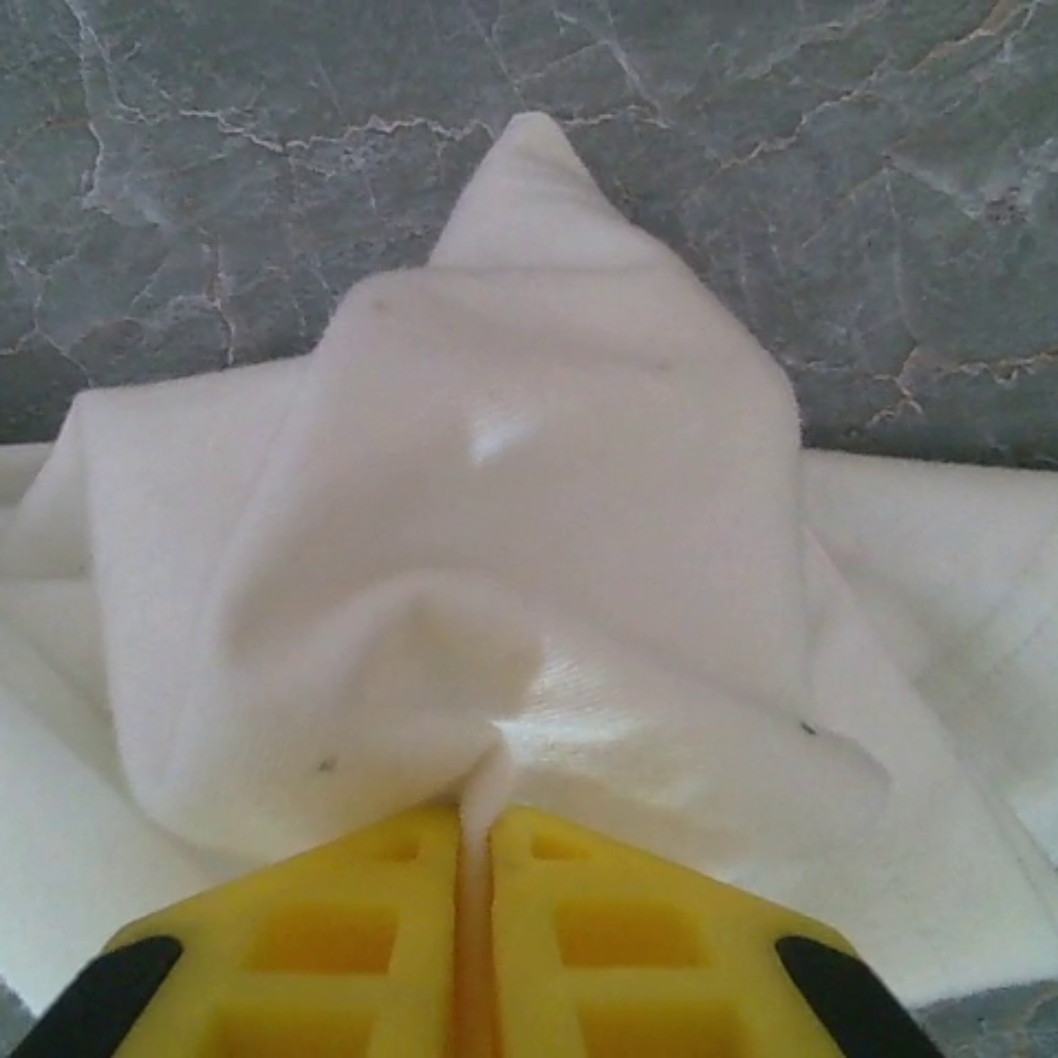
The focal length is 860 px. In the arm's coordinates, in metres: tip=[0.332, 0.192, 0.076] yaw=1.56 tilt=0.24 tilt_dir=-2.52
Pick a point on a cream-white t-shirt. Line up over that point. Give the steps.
Cream-white t-shirt: at (490, 532)
Spot straight below the gripper: (527, 637)
Gap right in the picture ≈ -0.001 m
Gap up in the picture ≈ 0.032 m
Picture right, in the arm's axes = (cos(yaw), sin(yaw)) = (cos(1.56), sin(1.56)) = (0.011, 1.000)
Picture up, in the arm's axes = (-sin(yaw), cos(yaw)) = (-1.000, 0.011)
Move = gap right × picture right + gap up × picture up = -0.001 × (0.011, 1.000) + 0.032 × (-1.000, 0.011) = (-0.032, -0.001) m
New position = tip + move = (0.332, 0.192) + (-0.032, -0.001) = (0.300, 0.191) m
Distance to move = √((-0.032)² + (-0.001)²) = 0.032 m
Lined up before the move (within 0.02 m)? 0.032 ≥ 0.02, so no
